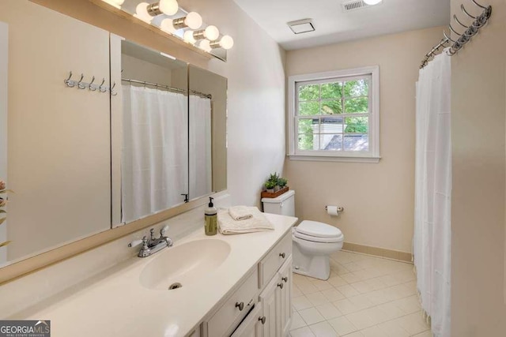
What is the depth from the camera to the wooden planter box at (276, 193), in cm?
262.1
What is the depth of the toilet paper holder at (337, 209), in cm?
306.8
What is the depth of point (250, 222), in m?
1.525
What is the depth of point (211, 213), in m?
1.477
